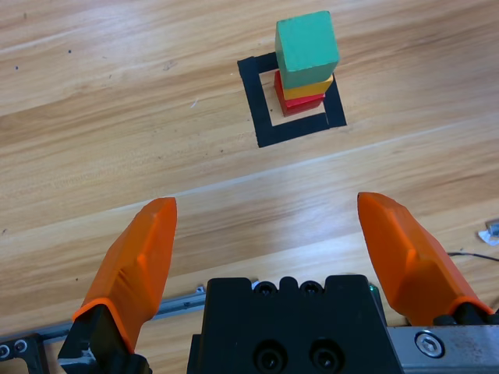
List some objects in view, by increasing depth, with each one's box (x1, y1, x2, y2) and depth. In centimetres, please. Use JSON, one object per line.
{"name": "green block", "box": [275, 11, 339, 89], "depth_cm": 22.7}
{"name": "yellow block", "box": [284, 75, 334, 101], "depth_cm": 28.2}
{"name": "red block", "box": [274, 69, 325, 117], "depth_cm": 31.5}
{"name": "black square tape outline", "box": [238, 52, 347, 147], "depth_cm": 34.9}

